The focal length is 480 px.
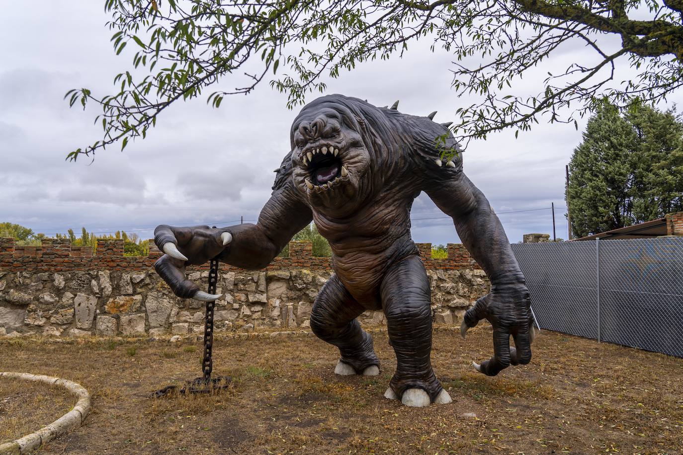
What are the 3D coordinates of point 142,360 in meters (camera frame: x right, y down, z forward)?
(-2.05, 1.37, 4.97)

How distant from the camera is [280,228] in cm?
341

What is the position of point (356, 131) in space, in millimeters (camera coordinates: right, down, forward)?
(85, -536, 2701)

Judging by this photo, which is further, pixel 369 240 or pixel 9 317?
pixel 9 317

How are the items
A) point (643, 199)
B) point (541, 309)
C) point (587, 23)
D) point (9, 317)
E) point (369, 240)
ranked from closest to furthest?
point (587, 23), point (369, 240), point (9, 317), point (541, 309), point (643, 199)

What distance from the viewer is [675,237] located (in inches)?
228

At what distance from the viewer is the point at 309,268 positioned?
707 cm

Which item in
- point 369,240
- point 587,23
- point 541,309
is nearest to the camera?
point 587,23

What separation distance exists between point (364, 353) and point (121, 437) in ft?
5.98

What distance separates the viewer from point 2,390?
353cm

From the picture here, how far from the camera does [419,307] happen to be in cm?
275

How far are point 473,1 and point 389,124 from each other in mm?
892

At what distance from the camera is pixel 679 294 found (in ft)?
18.7

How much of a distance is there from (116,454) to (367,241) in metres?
1.72

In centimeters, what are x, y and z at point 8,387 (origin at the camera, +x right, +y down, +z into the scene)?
(-252, 121, 364)

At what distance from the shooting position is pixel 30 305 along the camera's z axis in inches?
248

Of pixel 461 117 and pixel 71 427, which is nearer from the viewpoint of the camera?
pixel 461 117

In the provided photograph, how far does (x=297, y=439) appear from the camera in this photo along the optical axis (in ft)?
7.89

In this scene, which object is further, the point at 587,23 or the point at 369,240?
the point at 369,240

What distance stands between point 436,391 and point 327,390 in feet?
2.63

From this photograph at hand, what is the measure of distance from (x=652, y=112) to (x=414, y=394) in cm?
1955

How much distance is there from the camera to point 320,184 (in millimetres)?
2600

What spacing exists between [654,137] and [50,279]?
65.2 feet
